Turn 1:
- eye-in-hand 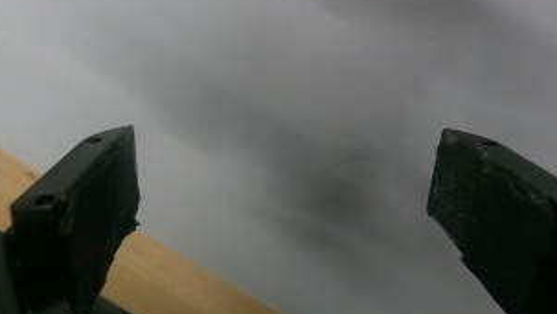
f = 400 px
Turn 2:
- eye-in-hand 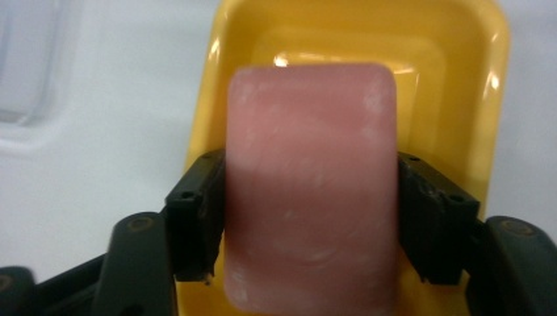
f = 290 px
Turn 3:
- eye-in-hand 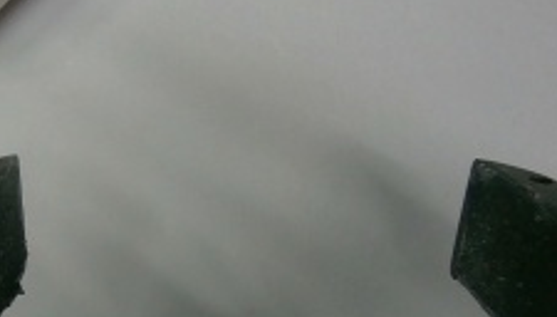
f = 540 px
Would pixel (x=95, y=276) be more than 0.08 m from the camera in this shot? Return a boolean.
true
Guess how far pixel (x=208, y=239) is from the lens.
Looks like 0.146 m.
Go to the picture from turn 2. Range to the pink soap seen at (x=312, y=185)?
It's about 0.072 m away.
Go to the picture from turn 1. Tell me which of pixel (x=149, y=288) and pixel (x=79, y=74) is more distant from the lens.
It's pixel (x=149, y=288).
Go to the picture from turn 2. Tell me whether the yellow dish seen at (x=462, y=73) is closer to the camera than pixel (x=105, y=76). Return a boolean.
true
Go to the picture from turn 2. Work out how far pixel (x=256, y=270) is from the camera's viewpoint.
Looks like 0.074 m.
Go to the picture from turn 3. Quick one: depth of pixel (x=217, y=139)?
It's about 0.157 m away.
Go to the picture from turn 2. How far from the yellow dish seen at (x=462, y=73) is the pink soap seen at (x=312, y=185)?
Straight line: 0.064 m.
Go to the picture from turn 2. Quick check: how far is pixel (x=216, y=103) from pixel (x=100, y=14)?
0.105 m or so.
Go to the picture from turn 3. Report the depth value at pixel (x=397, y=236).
0.152 m or so.
